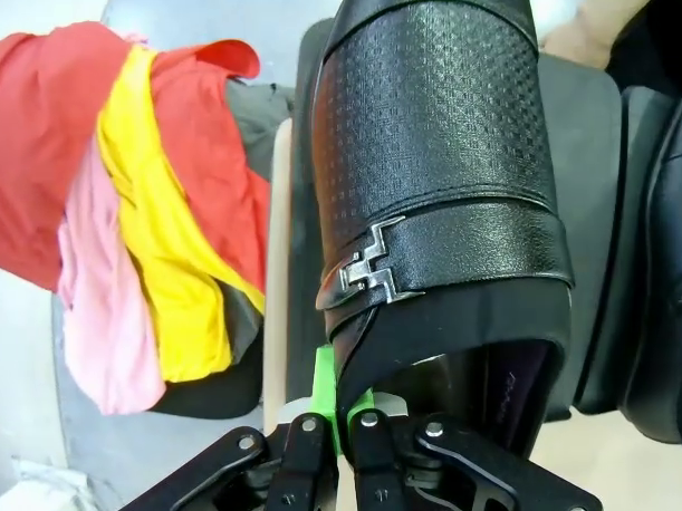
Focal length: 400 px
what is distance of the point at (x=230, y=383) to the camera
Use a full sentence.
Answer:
Seen from the camera, the point at (x=230, y=383) lies at a depth of 75.9 centimeters.
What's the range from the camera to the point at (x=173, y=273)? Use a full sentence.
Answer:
The camera's distance to the point at (x=173, y=273) comes out to 68.1 centimeters.
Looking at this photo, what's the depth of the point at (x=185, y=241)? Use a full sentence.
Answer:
The point at (x=185, y=241) appears at a camera distance of 59.7 centimeters.
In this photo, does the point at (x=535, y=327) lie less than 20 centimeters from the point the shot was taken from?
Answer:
Yep.
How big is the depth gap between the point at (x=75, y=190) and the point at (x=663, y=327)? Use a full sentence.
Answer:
From the camera, the point at (x=75, y=190) is more distant than the point at (x=663, y=327) by 28.7 centimeters.
